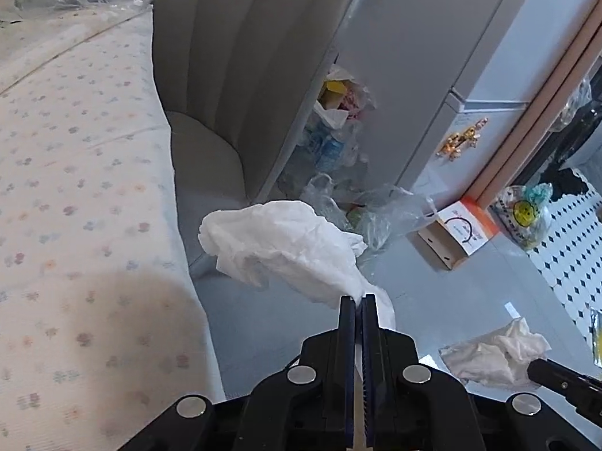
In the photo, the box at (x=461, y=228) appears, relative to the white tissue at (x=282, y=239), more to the right.
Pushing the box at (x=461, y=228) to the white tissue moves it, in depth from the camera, closer
